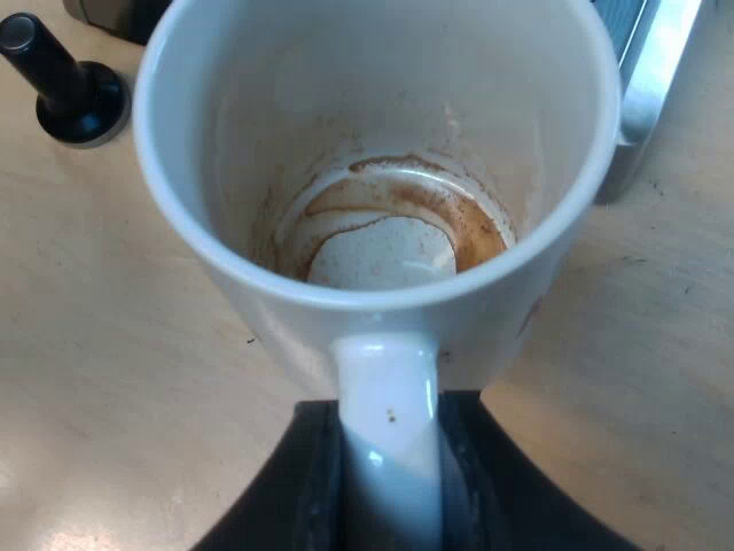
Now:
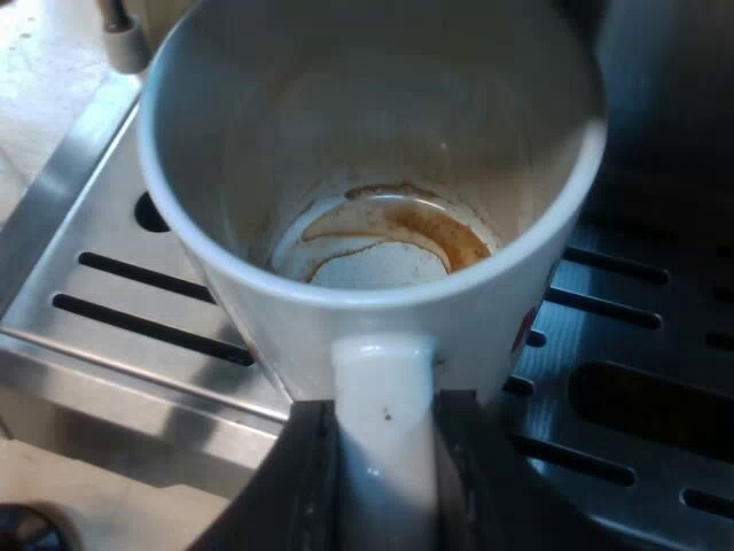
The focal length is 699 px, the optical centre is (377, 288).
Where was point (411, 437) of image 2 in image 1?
moved
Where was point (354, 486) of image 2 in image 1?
moved
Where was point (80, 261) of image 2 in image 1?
out of view
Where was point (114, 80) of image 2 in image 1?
out of view
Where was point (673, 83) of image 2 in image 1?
out of view
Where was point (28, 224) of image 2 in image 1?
out of view
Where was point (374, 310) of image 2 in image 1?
moved
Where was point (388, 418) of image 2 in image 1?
moved
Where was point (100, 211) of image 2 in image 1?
out of view
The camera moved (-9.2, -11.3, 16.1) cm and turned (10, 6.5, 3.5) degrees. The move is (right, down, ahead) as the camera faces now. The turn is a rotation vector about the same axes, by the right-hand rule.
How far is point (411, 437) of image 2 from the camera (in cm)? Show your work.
In image 1: it moved, so can't triangulate
Depth by eye: about 10.5 cm
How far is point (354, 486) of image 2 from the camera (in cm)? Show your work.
In image 1: it moved, so can't triangulate
Depth by eye: about 10.3 cm
